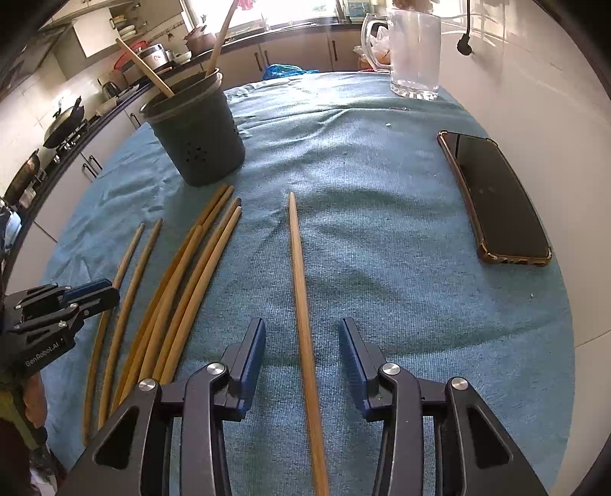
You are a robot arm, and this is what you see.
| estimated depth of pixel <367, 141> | 206 millimeters |
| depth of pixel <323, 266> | 149 millimeters |
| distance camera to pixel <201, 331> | 140 millimeters |
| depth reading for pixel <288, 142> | 226 millimeters |
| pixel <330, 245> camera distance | 156 millimeters |
